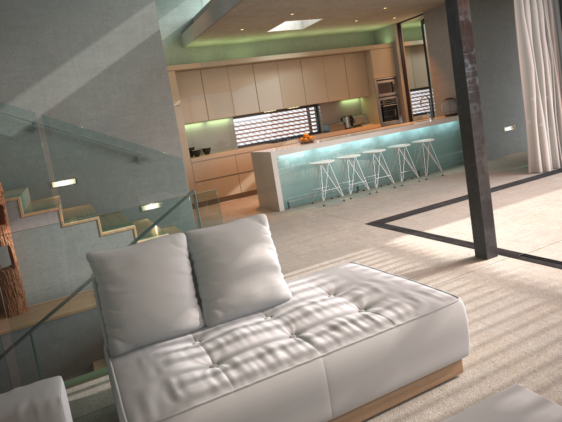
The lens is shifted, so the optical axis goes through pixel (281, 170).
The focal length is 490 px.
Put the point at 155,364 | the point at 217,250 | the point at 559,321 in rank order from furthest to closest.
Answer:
the point at 559,321 > the point at 217,250 > the point at 155,364

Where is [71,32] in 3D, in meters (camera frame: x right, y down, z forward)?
(-2.58, -1.69, 5.96)

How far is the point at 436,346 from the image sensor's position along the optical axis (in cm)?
223

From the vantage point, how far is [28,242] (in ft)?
9.06

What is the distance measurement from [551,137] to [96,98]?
634 cm

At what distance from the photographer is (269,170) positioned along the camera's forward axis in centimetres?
730

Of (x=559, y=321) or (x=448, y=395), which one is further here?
(x=559, y=321)

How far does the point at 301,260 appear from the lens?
4.64 meters

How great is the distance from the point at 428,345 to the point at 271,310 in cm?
81

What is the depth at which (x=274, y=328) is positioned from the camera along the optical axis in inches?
90.7

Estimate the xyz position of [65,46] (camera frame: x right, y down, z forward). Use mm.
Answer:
(-2644, -1507, 5937)

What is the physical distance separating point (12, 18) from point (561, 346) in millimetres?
6207

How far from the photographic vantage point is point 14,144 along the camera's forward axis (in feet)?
15.0

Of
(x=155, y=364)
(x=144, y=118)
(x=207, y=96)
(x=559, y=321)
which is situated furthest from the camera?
(x=207, y=96)

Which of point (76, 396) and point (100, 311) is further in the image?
point (76, 396)

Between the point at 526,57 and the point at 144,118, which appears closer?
the point at 144,118

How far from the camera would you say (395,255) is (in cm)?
434

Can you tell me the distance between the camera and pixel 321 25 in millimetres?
9087

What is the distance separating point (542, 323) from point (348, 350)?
138 cm

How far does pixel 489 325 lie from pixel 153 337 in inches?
74.3

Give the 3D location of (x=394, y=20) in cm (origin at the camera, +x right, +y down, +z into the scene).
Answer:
(230, -305, 986)

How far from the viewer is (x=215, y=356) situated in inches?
84.2

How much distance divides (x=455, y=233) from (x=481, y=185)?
1096mm
